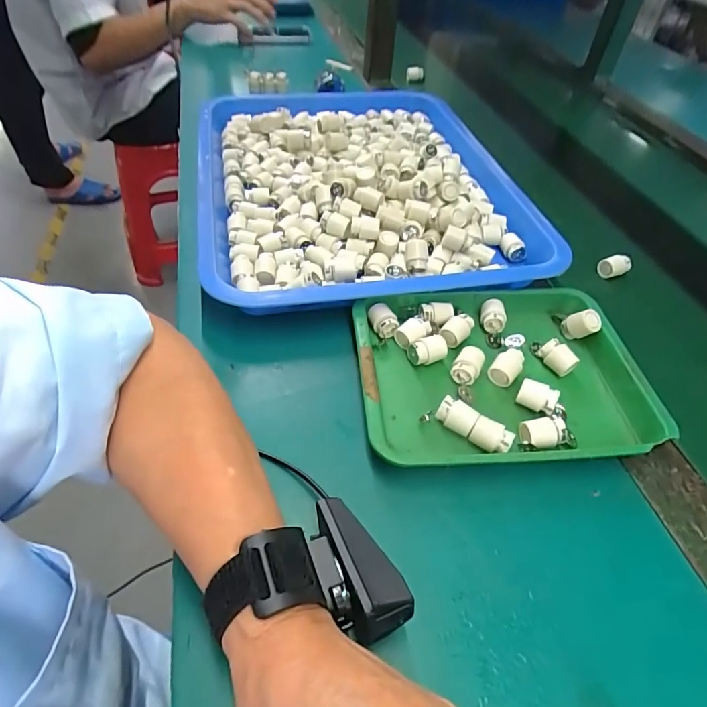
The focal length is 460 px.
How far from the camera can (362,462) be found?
1.005 feet

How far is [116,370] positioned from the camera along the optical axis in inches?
9.48

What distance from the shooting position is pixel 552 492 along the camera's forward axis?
30.7 centimetres

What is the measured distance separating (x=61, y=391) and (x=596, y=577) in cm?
31.6

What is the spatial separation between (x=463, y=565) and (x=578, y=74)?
1.010 meters

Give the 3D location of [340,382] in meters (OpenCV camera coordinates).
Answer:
(-0.010, 0.022, 0.352)

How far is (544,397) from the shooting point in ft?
1.091

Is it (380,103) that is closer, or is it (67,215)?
(380,103)

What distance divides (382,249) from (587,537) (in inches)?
11.31

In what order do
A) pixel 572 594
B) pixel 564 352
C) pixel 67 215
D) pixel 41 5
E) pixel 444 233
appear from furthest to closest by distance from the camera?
pixel 67 215, pixel 41 5, pixel 444 233, pixel 564 352, pixel 572 594

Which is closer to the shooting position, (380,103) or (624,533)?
(624,533)

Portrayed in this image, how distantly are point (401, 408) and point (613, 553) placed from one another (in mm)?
162

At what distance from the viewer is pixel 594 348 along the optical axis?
0.385 meters

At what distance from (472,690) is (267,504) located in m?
0.140

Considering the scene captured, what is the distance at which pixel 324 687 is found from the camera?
16.5cm

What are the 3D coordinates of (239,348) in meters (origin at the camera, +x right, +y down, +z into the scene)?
(-0.094, -0.005, 0.375)

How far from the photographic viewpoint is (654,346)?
1.516ft

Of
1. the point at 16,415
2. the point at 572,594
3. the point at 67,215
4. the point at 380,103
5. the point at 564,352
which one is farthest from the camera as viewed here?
the point at 67,215

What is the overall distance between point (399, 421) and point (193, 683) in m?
0.196

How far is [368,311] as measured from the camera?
38.8 cm

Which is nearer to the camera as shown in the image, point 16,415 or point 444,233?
point 16,415

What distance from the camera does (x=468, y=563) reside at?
0.895ft

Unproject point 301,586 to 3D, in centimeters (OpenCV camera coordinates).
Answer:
(-2.2, 10.0, 19.6)
